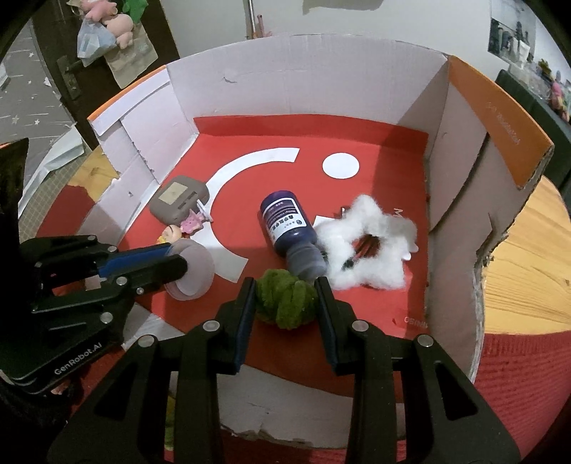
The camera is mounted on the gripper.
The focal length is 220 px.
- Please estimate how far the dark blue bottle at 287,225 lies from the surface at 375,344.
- approx 82 millimeters
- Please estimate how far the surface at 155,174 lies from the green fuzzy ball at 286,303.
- approx 203 millimeters
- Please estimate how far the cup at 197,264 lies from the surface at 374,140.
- approx 182 millimeters
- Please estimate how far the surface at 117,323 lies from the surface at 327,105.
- approx 220 millimeters
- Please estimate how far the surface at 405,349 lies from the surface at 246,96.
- approx 234 millimeters
